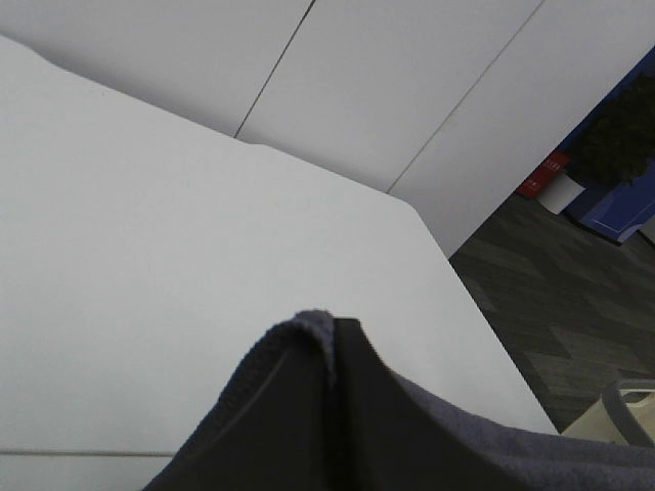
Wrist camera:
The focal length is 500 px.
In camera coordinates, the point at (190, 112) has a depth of 89.6 centimeters.
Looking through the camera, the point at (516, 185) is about 134.4 centimeters away.
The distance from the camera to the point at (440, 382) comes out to 69.9 centimeters.
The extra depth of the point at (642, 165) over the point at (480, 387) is 431.1 centimeters.
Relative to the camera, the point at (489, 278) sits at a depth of 311.4 centimeters.
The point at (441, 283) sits 93.6 centimeters from the camera.
